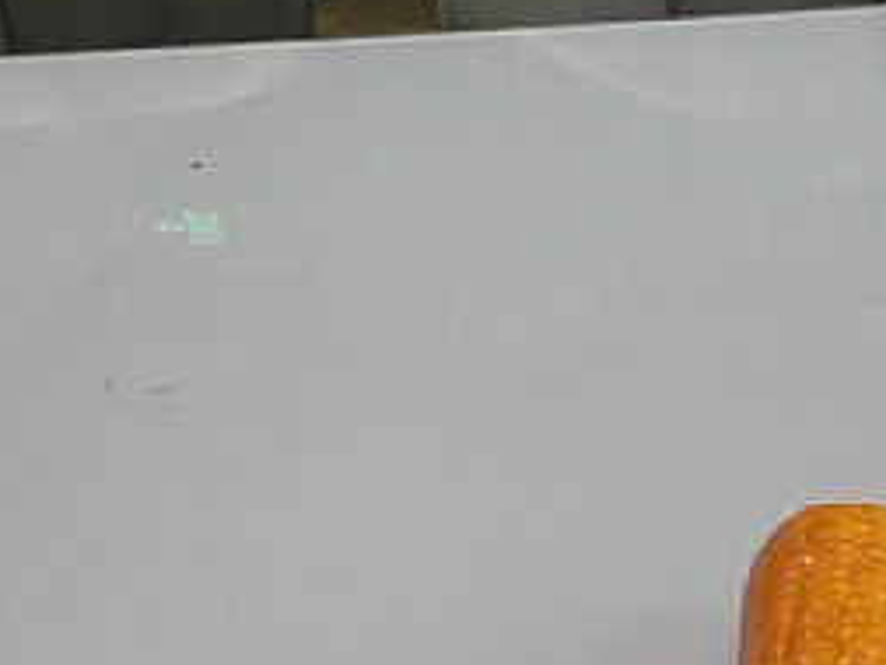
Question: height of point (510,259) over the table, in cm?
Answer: 0.0

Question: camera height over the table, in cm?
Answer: 25.1

